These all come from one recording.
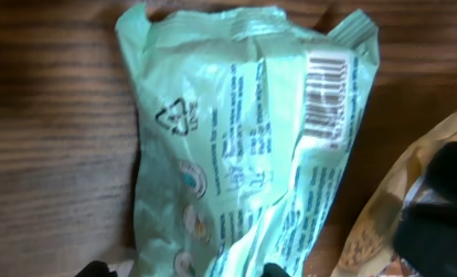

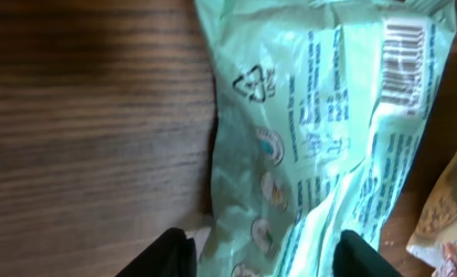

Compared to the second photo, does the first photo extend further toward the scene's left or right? right
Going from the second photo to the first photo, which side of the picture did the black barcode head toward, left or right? left
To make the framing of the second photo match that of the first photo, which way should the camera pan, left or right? right
